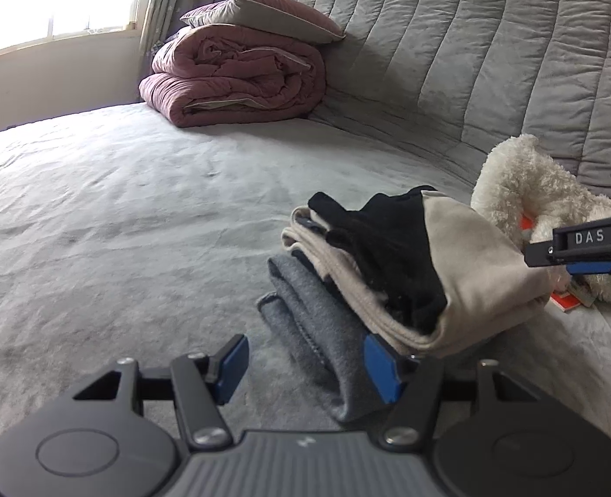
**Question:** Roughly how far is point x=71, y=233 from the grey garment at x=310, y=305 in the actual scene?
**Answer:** 0.303 metres

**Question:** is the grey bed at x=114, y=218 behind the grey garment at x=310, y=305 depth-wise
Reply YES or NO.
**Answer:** YES

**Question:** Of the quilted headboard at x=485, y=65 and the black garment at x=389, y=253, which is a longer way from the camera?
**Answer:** The quilted headboard

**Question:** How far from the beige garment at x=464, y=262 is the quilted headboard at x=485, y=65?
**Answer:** 0.636 metres

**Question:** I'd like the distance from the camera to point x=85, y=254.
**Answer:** 0.285 metres

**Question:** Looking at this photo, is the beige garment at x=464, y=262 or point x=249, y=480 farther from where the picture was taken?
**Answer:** The beige garment at x=464, y=262

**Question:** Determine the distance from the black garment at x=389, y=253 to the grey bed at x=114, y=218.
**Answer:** 0.327 metres

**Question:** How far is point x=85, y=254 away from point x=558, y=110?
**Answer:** 0.801 metres

